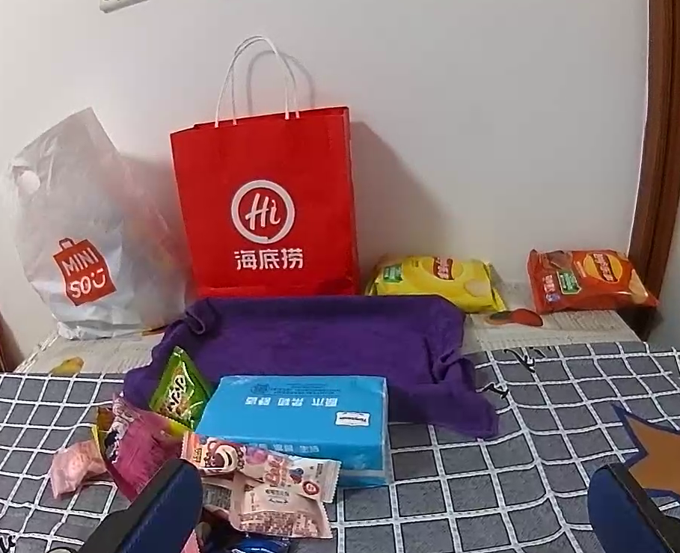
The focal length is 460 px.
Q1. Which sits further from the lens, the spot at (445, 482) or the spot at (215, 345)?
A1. The spot at (215, 345) is more distant.

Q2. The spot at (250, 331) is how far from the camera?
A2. Its depth is about 60.5 centimeters.

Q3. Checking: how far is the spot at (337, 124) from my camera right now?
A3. Maybe 52.2 centimeters.

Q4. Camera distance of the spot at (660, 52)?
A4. Looks like 50.2 centimeters.

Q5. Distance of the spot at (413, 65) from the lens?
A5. Around 59.1 centimeters.

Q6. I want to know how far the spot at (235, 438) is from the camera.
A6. Somewhere near 34.2 centimeters.

